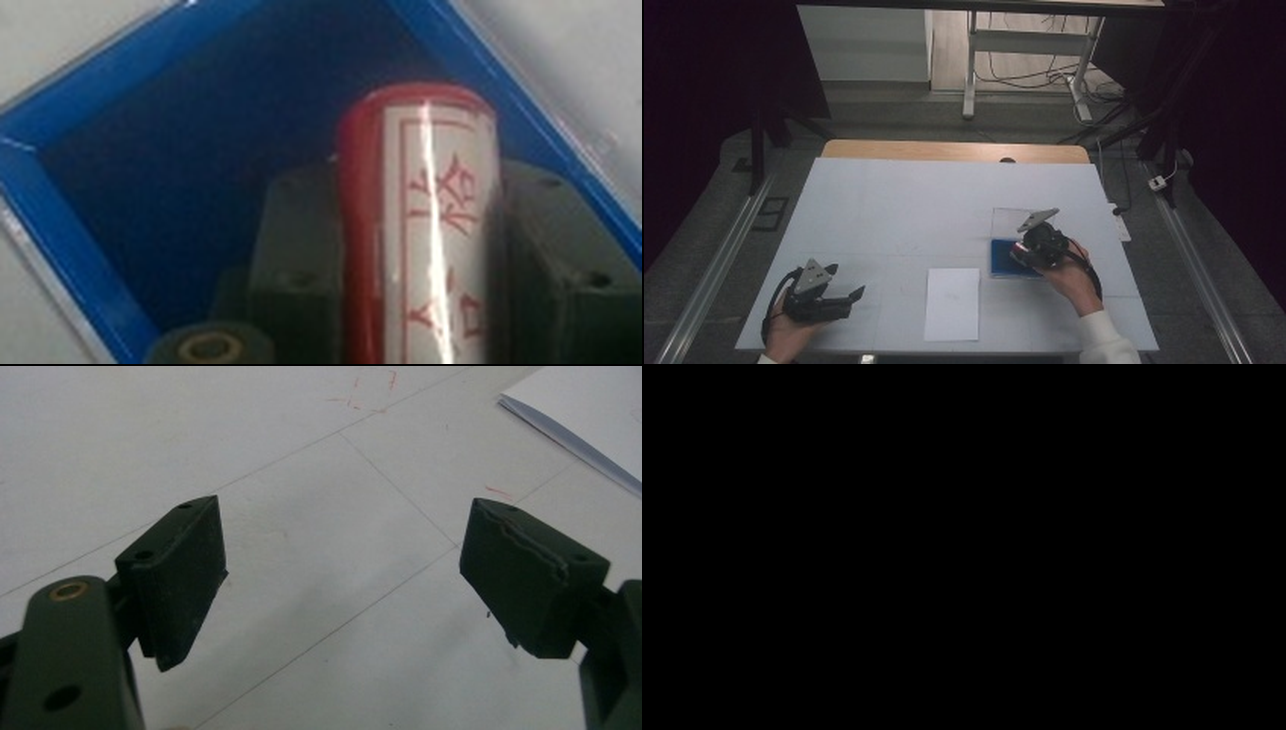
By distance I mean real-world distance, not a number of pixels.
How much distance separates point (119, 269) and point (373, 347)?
54mm

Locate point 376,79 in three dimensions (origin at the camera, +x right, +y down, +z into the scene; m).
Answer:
(0.010, -0.018, 0.138)

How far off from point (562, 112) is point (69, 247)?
9.7cm

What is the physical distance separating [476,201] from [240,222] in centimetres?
4.8

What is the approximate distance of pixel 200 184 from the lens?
0.131 metres

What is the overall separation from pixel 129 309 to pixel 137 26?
0.049m

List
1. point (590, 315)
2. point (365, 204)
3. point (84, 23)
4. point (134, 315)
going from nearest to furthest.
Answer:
point (590, 315) < point (365, 204) < point (134, 315) < point (84, 23)

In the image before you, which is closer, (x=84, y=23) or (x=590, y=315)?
(x=590, y=315)

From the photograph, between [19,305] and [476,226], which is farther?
[19,305]

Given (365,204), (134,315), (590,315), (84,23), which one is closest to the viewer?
(590,315)

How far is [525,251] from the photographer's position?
0.280ft

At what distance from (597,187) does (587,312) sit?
0.066 meters

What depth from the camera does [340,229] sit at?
9.0cm

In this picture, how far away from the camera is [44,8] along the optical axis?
0.154 metres

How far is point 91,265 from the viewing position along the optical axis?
0.414ft

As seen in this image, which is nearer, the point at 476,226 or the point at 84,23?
the point at 476,226

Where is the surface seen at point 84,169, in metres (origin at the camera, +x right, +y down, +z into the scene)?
(-0.039, -0.002, 0.130)

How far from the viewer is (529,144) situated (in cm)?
13.6

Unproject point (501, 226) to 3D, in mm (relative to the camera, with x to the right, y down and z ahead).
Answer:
(22, 5, 95)

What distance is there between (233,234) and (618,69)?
0.087m

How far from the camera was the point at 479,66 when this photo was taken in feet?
0.448

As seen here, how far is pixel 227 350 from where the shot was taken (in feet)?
0.241

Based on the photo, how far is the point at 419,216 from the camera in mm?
93
